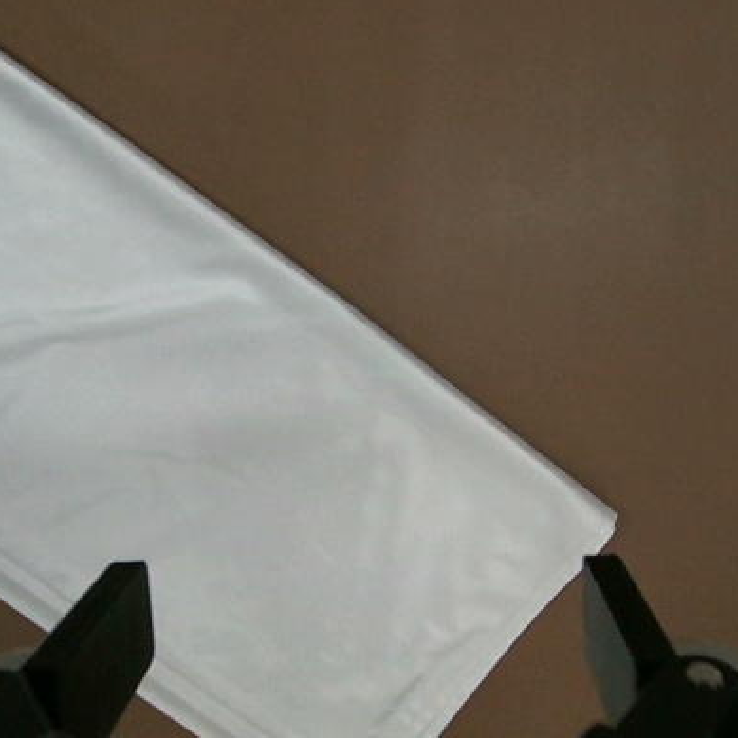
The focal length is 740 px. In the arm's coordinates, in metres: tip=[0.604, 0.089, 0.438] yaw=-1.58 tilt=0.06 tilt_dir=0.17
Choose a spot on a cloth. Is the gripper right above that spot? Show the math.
Cloth: pixel (175, 450)
Where the gripper would land: (402, 363)
Error right in the image ≈ -0.153 m
Error up in the image ≈ -0.057 m
Image right, in the arm's axes = (cos(yaw), sin(yaw)) = (cos(-1.58), sin(-1.58)) = (-0.009, -1.000)
Image up, in the arm's axes = (-sin(yaw), cos(yaw)) = (1.000, -0.009)
Move = error right * image right + error up * image up = -0.153 * (-0.009, -1.000) + (-0.057) * (1.000, -0.009) = (-0.056, 0.154) m
Target = tip + move = (0.604, 0.089) + (-0.056, 0.154) = (0.548, 0.243) m
Distance to move = sqrt((-0.056)^2 + 0.154^2) = 0.164 m
Lined up (within 0.02 m)? 0.164 >= 0.02, so no
